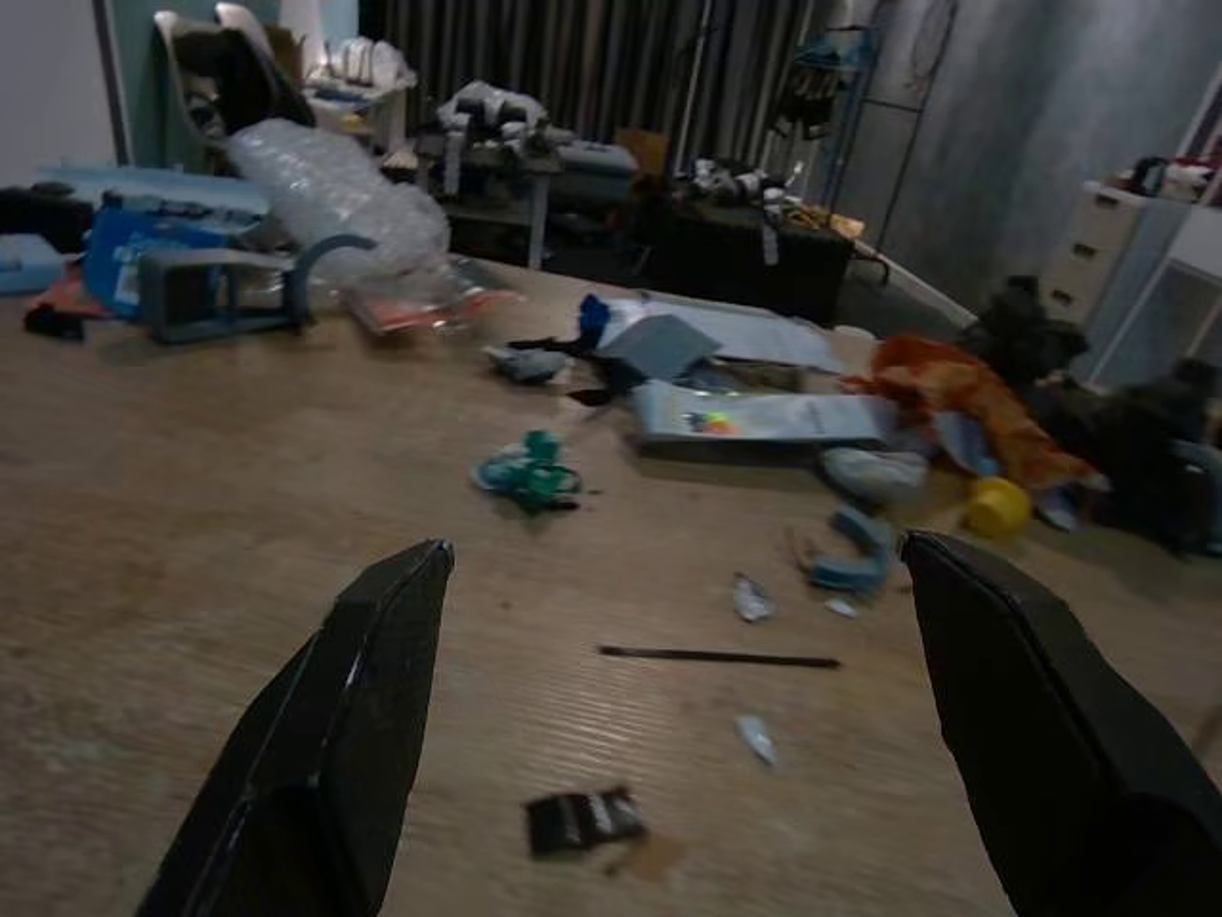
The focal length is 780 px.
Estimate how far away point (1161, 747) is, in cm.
6.9
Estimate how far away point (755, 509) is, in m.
0.410
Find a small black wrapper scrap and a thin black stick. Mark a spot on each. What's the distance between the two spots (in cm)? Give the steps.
Small black wrapper scrap: at (587, 816), depth ~ 23.6 cm
Thin black stick: at (718, 656), depth ~ 30.7 cm
Difference across the image ~ 5.8 cm
Depth difference = 30.7 - 23.6 = 7.1 cm
Total distance = sqrt(difference across the image**2 + depth difference**2) = sqrt(5.8**2 + 7.1**2) = 9.2 cm
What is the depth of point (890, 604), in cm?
35.2
